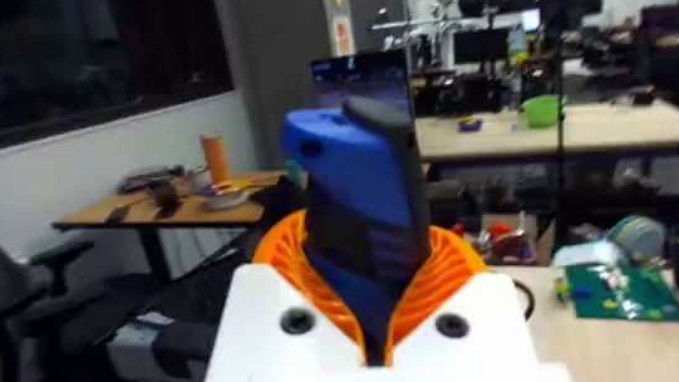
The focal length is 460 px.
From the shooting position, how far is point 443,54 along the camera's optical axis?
16.085ft

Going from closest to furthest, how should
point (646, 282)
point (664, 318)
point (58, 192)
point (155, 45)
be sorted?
1. point (664, 318)
2. point (646, 282)
3. point (58, 192)
4. point (155, 45)

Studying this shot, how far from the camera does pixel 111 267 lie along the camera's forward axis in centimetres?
249.2

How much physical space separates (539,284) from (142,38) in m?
2.640

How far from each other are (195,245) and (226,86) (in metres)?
1.193

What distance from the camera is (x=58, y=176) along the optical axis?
221.0 centimetres

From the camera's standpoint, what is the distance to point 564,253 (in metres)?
0.897

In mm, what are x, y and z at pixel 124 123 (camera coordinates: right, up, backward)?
(-1169, 367, -2564)

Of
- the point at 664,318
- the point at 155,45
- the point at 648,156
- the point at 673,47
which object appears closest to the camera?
the point at 664,318

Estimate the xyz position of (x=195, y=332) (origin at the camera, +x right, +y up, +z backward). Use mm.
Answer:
(-144, -142, -466)

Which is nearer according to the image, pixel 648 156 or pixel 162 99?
pixel 648 156

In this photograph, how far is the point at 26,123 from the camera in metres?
2.117

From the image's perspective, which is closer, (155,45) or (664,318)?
(664,318)

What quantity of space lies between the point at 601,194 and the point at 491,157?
0.646m

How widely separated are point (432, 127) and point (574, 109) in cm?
75.9

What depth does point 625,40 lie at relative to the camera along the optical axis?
5144mm

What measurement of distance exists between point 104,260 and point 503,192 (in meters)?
2.265

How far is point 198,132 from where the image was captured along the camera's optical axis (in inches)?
121.67

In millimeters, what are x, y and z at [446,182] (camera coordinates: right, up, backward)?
(679, 52, -2892)

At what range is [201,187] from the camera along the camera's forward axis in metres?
2.077

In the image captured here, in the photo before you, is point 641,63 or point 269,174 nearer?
point 269,174

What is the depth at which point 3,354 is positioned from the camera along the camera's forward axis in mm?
1558

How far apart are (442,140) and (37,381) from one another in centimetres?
197.4
